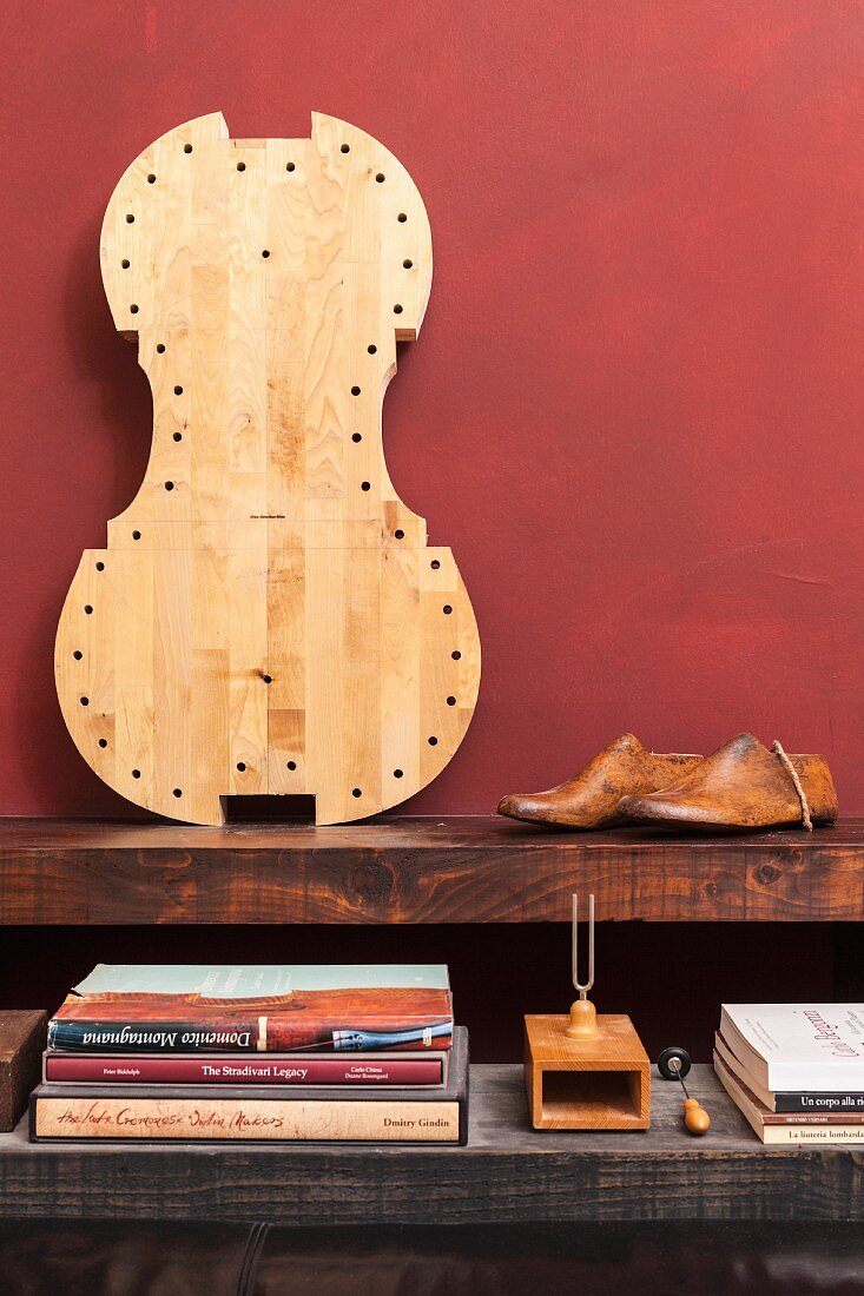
Any idea how far the stack of books at (256, 1058) is from the wooden cello body mould at (269, 491), in feet? Round it. Leave out the unit.
2

Which of these two is further from the camera: the stack of books at (256, 1058), the wooden cello body mould at (269, 491)?
wooden cello body mould

Tell me the distance from the viewpoint to the pair of wooden shoe lasts at (687, 791). Report lengths in feet. Round it. Leave out the unit.
5

closer one? the spot at (63, 894) / the spot at (184, 273)
spot at (63, 894)

The pair of wooden shoe lasts at (687, 791) to the spot at (63, 894), how far, in feet? Round it. Leave out the unit.
2

From the viewpoint of this shot, is the spot at (375, 875) under 2 feet away?
no

At what distance from the camera does the spot at (245, 691) appear, in feet? Round it. Leave out the unit.
6

